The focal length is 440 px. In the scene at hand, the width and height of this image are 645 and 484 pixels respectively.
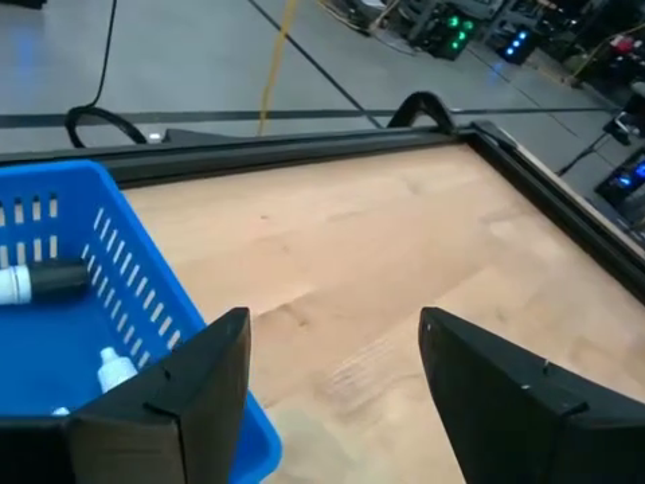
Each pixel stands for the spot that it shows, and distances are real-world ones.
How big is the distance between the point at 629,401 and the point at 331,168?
35.0 cm

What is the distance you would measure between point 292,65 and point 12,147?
5.951ft

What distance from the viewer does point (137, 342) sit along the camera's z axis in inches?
7.35

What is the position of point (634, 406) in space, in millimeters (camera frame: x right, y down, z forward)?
(44, 23, 64)

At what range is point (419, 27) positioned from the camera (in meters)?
4.278

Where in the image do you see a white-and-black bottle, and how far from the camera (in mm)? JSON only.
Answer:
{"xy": [23, 284], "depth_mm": 179}

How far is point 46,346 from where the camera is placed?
0.181 meters

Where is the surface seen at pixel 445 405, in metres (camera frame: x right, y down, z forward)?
(0.026, 0.035, 0.094)

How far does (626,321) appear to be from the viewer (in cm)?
48.0

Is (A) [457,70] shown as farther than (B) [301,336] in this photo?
Yes

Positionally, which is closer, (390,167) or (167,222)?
(167,222)

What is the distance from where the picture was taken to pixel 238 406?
0.089m

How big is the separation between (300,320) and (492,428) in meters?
0.195

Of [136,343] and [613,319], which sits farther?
[613,319]

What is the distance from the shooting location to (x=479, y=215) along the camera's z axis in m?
0.483

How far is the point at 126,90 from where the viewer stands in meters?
1.752

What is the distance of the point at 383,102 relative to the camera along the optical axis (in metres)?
2.984

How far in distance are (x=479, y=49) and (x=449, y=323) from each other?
20.348 ft
